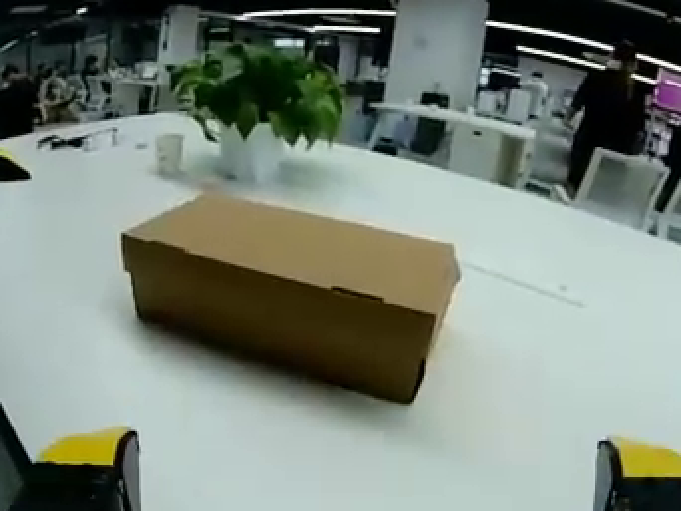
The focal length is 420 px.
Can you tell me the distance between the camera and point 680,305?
1.769 ft

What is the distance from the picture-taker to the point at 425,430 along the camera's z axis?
0.31 metres

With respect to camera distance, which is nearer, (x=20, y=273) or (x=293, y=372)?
(x=293, y=372)

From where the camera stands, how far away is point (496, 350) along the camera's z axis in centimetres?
41.4

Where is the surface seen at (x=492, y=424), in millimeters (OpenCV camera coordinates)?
(125, 142, 314)

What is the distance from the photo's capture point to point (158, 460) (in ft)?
0.82

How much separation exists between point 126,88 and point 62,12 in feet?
6.20

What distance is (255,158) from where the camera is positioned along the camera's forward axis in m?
0.86

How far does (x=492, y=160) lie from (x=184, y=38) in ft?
16.04

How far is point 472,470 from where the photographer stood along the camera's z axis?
0.890ft

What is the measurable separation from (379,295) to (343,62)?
5.98 m

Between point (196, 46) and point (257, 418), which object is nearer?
point (257, 418)

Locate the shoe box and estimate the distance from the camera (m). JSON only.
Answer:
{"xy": [289, 287], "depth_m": 0.323}

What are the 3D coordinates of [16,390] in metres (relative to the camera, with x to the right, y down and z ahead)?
(-0.281, 0.118, 0.271)

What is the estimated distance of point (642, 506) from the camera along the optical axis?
0.192 feet

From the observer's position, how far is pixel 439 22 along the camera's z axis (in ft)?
16.70

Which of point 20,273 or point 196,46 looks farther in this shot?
point 196,46

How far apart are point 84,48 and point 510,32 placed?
20.899 ft
